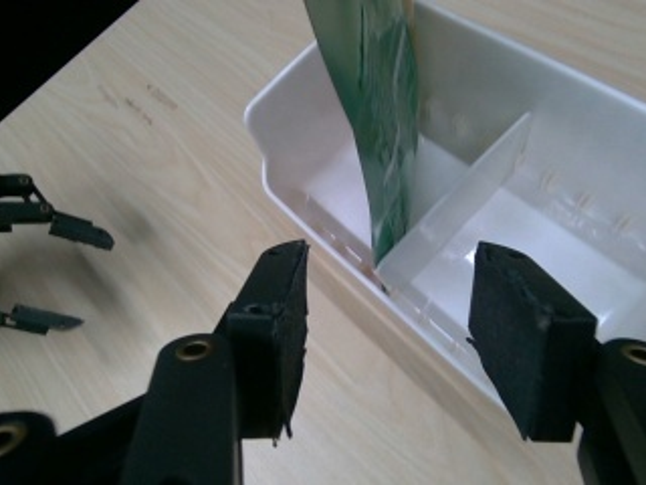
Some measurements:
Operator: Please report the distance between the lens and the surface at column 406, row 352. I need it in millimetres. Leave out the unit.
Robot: 270
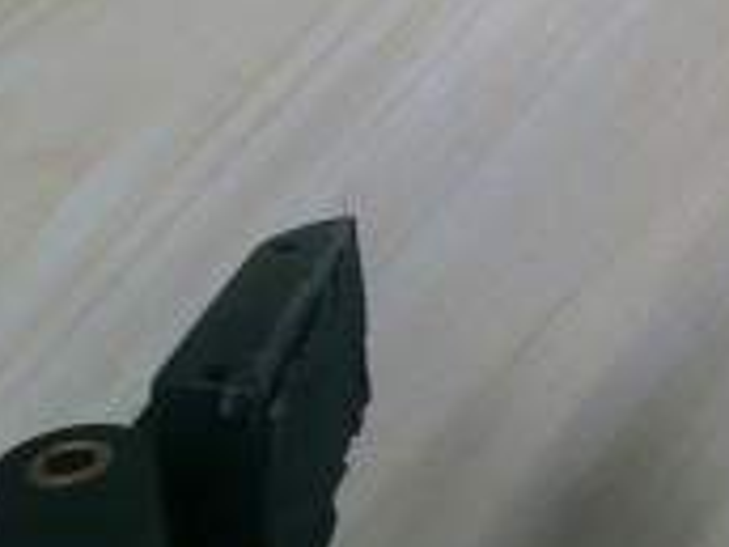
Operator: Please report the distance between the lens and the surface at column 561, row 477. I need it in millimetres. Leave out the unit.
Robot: 129
